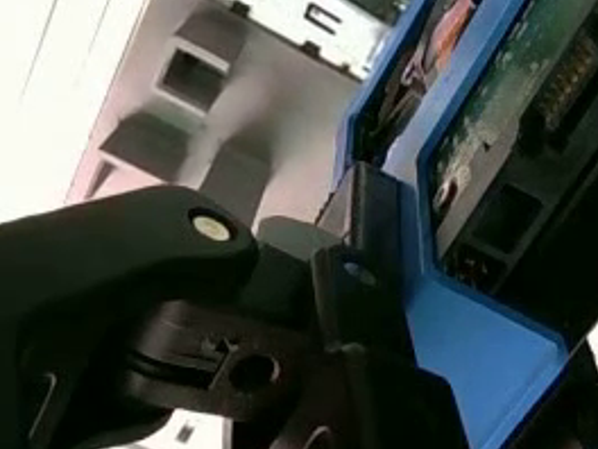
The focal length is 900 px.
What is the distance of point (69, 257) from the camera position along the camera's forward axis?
0.10 meters

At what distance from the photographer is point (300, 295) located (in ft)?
0.38

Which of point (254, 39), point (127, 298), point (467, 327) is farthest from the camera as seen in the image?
point (254, 39)

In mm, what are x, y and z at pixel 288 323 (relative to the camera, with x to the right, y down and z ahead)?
(-1, 12, 109)

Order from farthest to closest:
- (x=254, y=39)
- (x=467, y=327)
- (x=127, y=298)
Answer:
(x=254, y=39)
(x=467, y=327)
(x=127, y=298)

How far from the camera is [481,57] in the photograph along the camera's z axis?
0.16 metres

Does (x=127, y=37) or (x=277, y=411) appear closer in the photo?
(x=277, y=411)

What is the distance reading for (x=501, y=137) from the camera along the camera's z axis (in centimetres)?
13.6

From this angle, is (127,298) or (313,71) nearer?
(127,298)

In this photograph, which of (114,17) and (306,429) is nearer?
(306,429)

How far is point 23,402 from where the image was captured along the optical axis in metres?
0.08

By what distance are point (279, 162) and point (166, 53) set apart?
8.9 cm

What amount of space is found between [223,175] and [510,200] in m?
0.33

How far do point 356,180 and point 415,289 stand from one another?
34mm

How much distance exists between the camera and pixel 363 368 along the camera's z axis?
93 millimetres

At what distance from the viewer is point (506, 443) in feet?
0.43

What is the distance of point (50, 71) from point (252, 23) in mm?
110

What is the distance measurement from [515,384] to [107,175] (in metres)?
0.38

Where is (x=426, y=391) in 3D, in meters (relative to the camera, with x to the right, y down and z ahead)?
(0.014, 0.018, 0.094)

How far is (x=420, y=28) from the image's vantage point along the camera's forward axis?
23.0 centimetres

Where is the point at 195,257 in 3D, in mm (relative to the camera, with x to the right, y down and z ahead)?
(-11, 4, 103)

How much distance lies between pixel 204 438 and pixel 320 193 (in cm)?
19.6

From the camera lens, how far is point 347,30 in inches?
11.33
